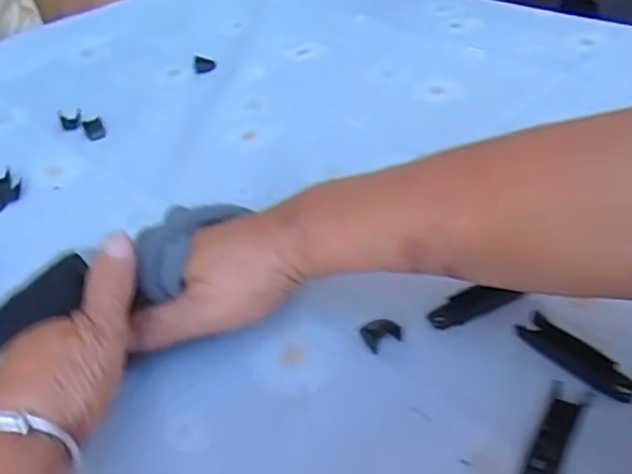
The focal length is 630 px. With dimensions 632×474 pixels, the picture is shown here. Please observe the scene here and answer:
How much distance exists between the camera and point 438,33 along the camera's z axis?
0.666m

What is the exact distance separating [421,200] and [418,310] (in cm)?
8.4

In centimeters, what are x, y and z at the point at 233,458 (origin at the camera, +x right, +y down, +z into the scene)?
(-3.9, 10.6, 30.2)

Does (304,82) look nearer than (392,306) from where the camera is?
No

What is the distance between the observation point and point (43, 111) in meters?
0.614

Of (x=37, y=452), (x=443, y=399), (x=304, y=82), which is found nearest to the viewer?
(x=37, y=452)

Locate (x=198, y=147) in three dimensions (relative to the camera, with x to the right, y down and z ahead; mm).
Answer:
(-98, -75, 529)

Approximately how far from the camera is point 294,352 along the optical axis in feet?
1.145

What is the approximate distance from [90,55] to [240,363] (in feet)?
1.660

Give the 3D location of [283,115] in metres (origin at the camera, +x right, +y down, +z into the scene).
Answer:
(-0.028, -0.107, 0.555)

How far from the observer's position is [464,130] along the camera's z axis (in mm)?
518

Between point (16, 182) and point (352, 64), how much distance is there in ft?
1.083

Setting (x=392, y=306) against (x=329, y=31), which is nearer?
(x=392, y=306)

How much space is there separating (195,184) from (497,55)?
0.318 metres

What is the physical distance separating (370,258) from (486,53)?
1.231 feet

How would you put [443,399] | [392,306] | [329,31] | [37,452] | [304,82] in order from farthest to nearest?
[329,31]
[304,82]
[392,306]
[443,399]
[37,452]

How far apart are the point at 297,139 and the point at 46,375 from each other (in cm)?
31.7

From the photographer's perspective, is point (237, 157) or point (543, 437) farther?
point (237, 157)

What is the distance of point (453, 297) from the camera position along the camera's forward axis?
1.179ft

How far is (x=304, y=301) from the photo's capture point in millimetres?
372

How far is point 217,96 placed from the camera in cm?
59.4

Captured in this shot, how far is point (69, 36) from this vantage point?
29.66 inches

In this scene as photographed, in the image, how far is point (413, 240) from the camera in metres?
0.301
